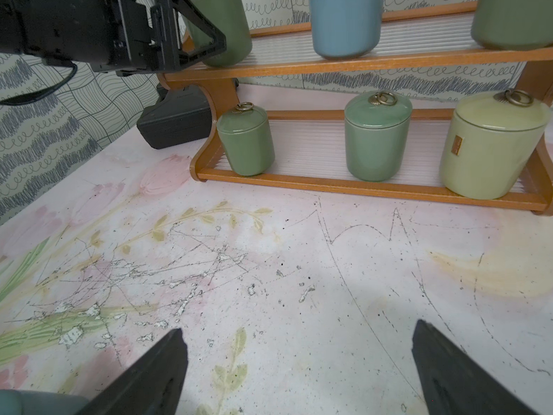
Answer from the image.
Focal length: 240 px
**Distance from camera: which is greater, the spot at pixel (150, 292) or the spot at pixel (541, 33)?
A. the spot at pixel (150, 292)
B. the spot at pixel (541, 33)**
A. the spot at pixel (150, 292)

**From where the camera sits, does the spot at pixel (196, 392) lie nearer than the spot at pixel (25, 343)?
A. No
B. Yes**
B. Yes

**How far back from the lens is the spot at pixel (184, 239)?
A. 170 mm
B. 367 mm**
B. 367 mm

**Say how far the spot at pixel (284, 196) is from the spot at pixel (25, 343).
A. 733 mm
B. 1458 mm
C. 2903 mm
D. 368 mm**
D. 368 mm

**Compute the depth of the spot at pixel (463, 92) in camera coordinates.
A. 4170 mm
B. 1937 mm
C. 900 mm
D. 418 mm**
D. 418 mm

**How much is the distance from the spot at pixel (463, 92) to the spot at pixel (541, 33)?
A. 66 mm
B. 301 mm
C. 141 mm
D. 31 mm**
B. 301 mm

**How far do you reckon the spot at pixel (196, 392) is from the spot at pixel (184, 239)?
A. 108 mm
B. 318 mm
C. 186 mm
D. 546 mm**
C. 186 mm

